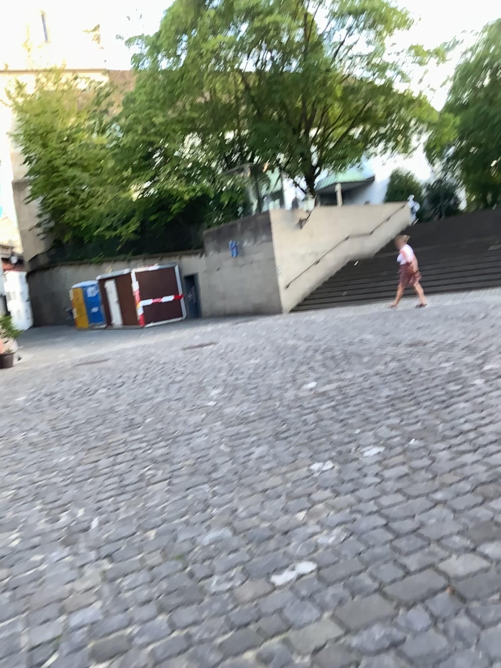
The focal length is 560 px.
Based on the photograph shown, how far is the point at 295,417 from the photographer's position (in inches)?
180

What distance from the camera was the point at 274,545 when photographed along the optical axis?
255cm

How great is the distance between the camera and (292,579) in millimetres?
2246

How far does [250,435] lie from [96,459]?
3.93 ft

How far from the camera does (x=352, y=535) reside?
2508 millimetres

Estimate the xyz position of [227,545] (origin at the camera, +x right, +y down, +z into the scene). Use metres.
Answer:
(-0.10, 1.03, 2.62)

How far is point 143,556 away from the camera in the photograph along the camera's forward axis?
8.68 feet

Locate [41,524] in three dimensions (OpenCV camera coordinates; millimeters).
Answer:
(-1196, 1140, 3211)

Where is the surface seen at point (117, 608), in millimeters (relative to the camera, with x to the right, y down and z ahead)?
(-533, 1138, 2254)

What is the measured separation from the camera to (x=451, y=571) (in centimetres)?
212

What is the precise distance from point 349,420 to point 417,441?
2.52 feet

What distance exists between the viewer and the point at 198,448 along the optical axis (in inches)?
163

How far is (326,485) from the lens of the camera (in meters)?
3.10

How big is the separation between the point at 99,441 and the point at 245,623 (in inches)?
121

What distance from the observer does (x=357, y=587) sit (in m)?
2.12

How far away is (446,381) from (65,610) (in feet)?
12.1

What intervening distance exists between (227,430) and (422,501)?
6.79 ft
